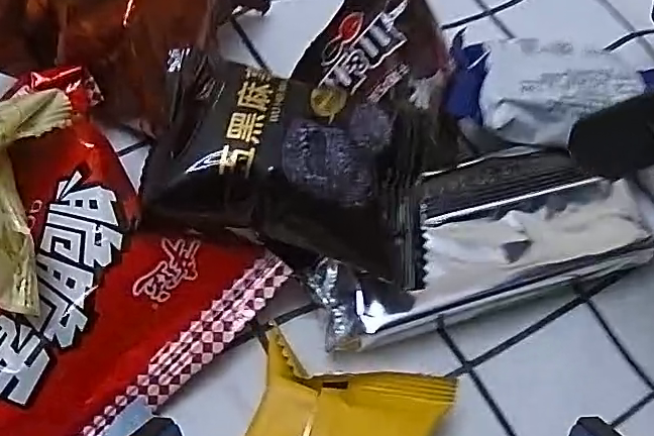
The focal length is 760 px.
(1) In a horizontally flipped copy of this photo, is the silver packet @ (512, 226) to the right or left of the black packet @ (298, 167)?
Solution: Left
(2) Which of the silver packet @ (512, 226) or the red packet @ (135, 308) leaves more empty space between itself and the bottom of the image?
Solution: The silver packet
(3) From the camera's view, which side of the silver packet @ (512, 226) should I push, left or right, to slide it toward the red packet @ (135, 308)?
Solution: Right
(4) To tow the black packet @ (298, 167) over to the red packet @ (135, 308), which way should the robot drag it, left or right?
Solution: Left
(5) Cropping slivers off the image's lower edge, which object is lost sooner, the red packet @ (135, 308) or the black packet @ (298, 167)?
Solution: The red packet
